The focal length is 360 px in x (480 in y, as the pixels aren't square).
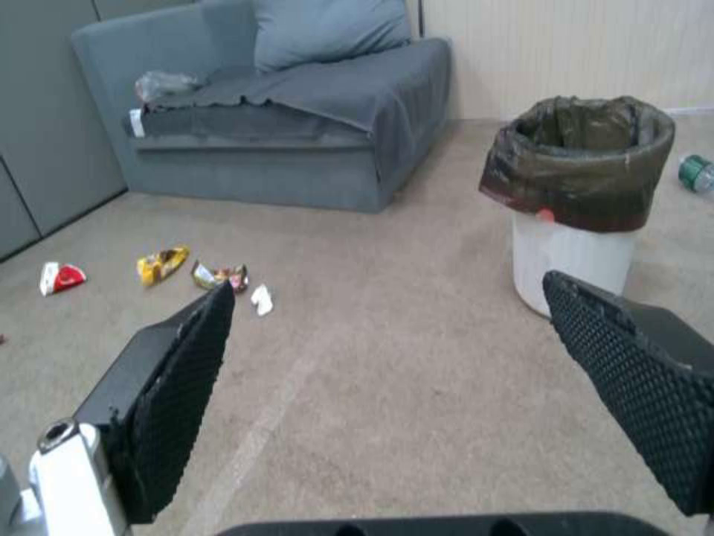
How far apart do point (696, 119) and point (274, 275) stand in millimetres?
1556

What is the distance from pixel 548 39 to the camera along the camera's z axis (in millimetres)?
1503

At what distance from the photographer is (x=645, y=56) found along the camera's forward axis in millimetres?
1382

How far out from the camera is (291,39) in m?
1.594

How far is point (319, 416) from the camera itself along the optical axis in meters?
0.676

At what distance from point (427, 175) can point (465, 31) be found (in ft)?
2.042

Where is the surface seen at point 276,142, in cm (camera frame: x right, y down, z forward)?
(-27.6, -33.4, 125.8)

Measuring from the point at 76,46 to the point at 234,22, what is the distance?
2.410ft

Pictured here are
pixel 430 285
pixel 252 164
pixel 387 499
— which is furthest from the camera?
pixel 252 164

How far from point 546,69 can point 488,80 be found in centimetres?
23.8

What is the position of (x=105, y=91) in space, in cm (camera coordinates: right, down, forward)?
(-115.7, -62.7, 167.3)

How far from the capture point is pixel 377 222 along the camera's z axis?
3.882 ft

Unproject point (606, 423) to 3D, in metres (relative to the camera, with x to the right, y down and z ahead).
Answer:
(0.386, 0.174, 0.565)

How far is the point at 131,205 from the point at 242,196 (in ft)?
2.095

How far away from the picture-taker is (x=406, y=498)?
1.798 feet

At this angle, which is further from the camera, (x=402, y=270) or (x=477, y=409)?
(x=402, y=270)

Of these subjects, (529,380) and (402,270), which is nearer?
(529,380)

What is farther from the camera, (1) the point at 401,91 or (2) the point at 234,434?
(1) the point at 401,91

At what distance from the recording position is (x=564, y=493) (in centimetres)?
51.0

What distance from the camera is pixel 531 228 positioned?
0.702 meters

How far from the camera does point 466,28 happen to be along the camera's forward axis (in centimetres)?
162.6

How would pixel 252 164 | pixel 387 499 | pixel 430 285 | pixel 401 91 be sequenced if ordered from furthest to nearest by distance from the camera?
1. pixel 252 164
2. pixel 401 91
3. pixel 430 285
4. pixel 387 499

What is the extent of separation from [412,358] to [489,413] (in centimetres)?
17.2
